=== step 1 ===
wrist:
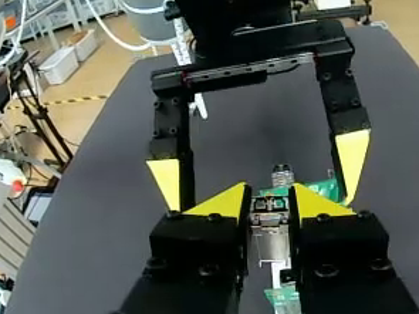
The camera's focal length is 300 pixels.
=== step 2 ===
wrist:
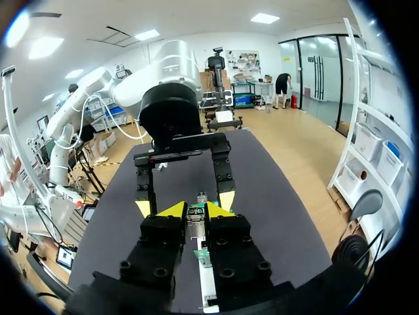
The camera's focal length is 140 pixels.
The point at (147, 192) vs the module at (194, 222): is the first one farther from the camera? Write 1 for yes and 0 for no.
1
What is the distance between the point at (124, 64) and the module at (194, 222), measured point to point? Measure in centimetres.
461.5
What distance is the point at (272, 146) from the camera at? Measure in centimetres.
185.5
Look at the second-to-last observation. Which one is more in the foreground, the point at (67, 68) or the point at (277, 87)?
point at (277, 87)
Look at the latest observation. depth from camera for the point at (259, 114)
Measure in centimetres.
302.6
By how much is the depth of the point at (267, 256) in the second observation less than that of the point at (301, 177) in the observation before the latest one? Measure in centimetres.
18.2
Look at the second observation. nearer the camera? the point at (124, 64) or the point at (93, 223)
point at (93, 223)
